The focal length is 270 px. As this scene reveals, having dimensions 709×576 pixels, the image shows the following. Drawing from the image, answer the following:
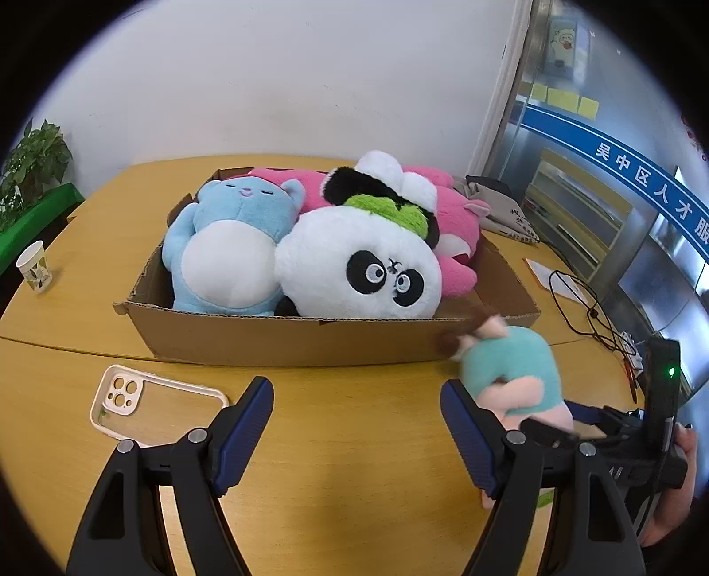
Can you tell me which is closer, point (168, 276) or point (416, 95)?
point (168, 276)

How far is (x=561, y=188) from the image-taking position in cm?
64.9

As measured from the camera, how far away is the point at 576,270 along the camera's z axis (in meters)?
0.615

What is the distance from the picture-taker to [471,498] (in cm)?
18.3

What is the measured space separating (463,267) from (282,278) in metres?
0.224

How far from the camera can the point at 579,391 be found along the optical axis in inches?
11.50

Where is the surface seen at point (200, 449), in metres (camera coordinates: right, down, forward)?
(-0.049, 0.047, 0.067)

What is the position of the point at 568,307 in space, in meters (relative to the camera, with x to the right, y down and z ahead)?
(0.461, 0.014, 0.454)

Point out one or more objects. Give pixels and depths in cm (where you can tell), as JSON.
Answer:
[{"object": "blue plush", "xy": [230, 248], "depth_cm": 21.4}, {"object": "paper cup", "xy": [35, 265]}, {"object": "cardboard box", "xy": [283, 340], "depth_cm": 21.6}, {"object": "potted plant", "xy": [31, 169]}, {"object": "clear phone case", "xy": [151, 402]}, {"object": "panda plush", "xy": [358, 265], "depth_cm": 20.8}]

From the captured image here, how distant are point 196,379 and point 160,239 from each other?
11.63 inches

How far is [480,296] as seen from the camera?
395mm

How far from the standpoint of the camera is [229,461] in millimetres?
68

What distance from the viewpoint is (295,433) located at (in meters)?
0.212

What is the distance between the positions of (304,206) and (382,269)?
0.158 metres

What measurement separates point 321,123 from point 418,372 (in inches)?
32.22

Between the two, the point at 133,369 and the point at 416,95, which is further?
the point at 416,95

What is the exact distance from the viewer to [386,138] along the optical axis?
0.814m
